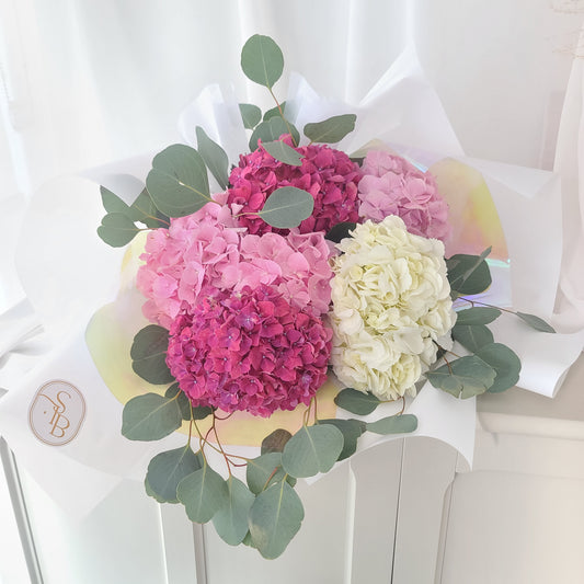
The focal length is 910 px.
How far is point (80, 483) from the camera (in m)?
0.885
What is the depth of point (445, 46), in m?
1.280
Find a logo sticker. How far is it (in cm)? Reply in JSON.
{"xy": [57, 413], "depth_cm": 85.5}
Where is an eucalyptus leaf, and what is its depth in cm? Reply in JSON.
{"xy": [275, 519], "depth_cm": 81.9}
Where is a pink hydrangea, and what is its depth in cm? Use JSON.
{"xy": [229, 264], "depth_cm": 85.6}
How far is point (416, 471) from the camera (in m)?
1.017
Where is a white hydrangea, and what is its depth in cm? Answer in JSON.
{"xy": [387, 307], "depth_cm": 85.0}
